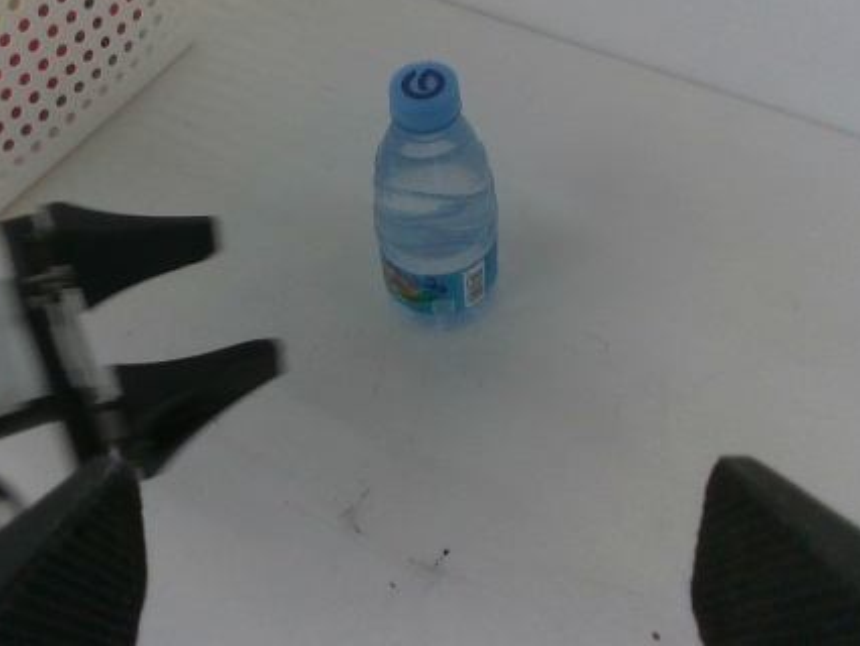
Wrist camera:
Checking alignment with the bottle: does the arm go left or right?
right
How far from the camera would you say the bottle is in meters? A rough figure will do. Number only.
0.44
